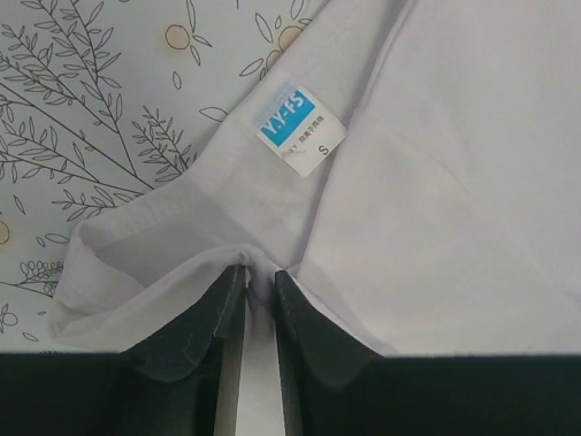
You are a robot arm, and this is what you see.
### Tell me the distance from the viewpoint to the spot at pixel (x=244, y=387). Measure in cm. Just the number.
20.3

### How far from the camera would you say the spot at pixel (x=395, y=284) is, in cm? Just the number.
20.8

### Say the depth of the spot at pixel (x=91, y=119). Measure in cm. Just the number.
15.6

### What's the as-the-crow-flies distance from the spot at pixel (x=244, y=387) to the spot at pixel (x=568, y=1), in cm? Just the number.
21.1

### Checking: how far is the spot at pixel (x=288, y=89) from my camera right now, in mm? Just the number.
170

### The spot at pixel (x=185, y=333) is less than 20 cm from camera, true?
Yes.

